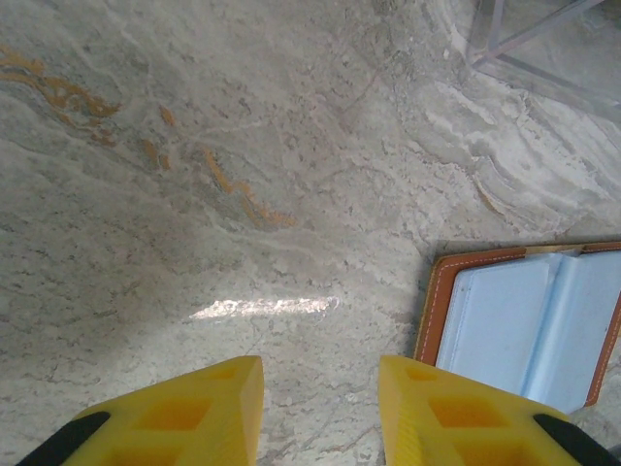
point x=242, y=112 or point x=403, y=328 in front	Point x=242, y=112
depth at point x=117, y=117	8.6 cm
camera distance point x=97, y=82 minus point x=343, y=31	-2.2 cm
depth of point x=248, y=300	11.5 cm
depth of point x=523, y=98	14.3 cm
